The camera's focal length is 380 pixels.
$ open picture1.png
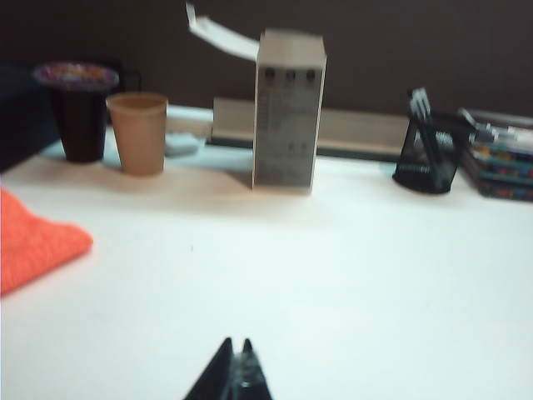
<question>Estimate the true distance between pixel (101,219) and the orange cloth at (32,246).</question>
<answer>8.5 cm</answer>
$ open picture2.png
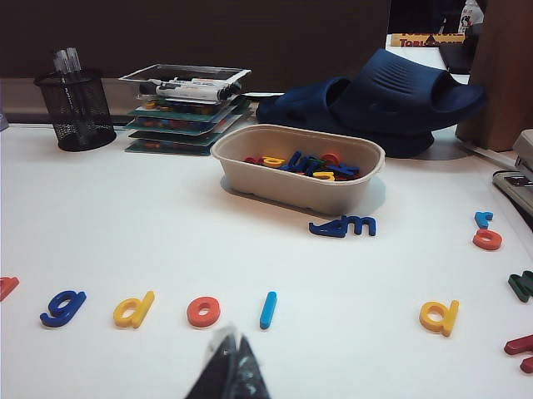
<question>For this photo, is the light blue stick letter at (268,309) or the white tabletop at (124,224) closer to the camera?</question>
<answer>The light blue stick letter</answer>
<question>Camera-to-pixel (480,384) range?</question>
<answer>23.3 cm</answer>
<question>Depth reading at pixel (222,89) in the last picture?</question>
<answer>54.4 cm</answer>
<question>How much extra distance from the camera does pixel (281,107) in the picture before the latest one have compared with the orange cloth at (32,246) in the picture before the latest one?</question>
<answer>11.5 cm</answer>
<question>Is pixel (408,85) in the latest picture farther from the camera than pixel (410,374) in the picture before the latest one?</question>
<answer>Yes</answer>
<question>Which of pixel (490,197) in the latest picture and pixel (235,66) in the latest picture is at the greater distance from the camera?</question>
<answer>Pixel (235,66) in the latest picture</answer>
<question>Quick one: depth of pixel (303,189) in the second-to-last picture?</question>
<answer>49.7 cm</answer>
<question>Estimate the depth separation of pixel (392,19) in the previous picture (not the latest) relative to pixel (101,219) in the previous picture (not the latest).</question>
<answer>22.2 cm</answer>
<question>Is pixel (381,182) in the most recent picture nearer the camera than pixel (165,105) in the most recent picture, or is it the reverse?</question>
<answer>Pixel (381,182) in the most recent picture</answer>
